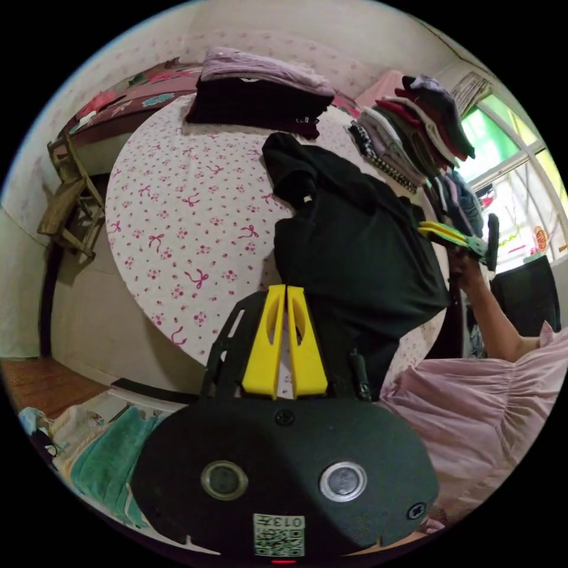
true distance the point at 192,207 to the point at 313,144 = 397 mm
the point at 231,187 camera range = 256 mm
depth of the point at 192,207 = 225 mm
